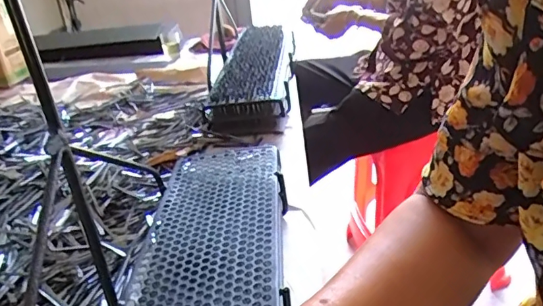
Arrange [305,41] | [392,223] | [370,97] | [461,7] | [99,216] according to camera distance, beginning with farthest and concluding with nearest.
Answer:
1. [305,41]
2. [370,97]
3. [461,7]
4. [99,216]
5. [392,223]

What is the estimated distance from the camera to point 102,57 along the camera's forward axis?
4.959 ft

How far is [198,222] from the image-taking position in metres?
0.56

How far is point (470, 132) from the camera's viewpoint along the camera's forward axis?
1.069 feet

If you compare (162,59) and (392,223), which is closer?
(392,223)

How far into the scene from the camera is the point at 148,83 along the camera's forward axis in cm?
131.7

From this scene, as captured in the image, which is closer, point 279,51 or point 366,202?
point 279,51

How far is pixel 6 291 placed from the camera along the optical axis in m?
0.54

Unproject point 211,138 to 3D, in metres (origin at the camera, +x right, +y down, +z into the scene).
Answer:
(-0.111, -0.027, 0.919)

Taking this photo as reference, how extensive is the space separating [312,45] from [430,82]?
44.4cm

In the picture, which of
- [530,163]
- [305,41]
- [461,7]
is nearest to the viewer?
[530,163]

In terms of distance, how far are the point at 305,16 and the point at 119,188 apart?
2.787ft

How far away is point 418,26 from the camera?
1.03 m

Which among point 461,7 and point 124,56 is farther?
point 124,56

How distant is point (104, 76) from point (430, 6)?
864mm

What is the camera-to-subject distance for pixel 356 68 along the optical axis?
1.42 m

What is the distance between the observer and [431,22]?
1.00m

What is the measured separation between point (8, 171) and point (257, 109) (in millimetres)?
424

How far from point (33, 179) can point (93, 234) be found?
383mm

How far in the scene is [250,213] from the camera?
1.829 feet

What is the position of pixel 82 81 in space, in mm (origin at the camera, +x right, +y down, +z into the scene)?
(-499, -189, 1310)

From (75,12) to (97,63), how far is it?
83.0cm

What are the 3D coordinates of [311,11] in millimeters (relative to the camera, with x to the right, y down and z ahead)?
(108, -384, 1346)
